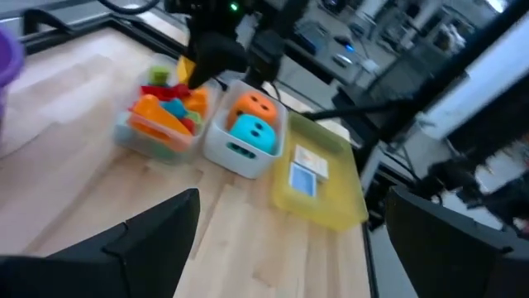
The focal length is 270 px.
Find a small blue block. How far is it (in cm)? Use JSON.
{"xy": [252, 131], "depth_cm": 49.2}
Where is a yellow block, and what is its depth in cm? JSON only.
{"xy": [186, 64], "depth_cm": 42.7}
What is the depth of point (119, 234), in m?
0.067
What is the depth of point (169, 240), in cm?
8.1
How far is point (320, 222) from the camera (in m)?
0.516
